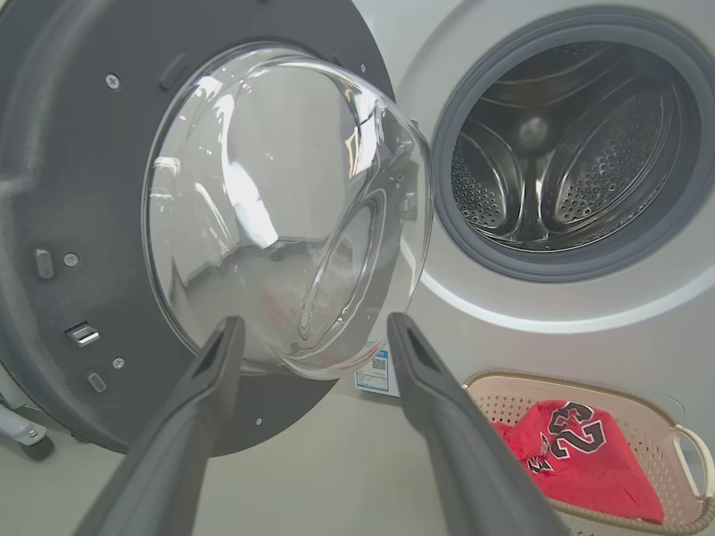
depth from camera for the spot at <441, 85>
Reply in plain English.

The camera sees the spot at <441, 85> at a depth of 48.5 centimeters.

depth from camera for the spot at <503, 276>
Reply in plain English.

The camera sees the spot at <503, 276> at a depth of 58.4 centimeters.

depth from camera for the spot at <471, 33>
Reply in plain English.

The camera sees the spot at <471, 33> at a depth of 45.0 centimeters.

depth from camera for the spot at <627, 441>
Reply in plain English.

The camera sees the spot at <627, 441> at a depth of 52.3 centimeters.

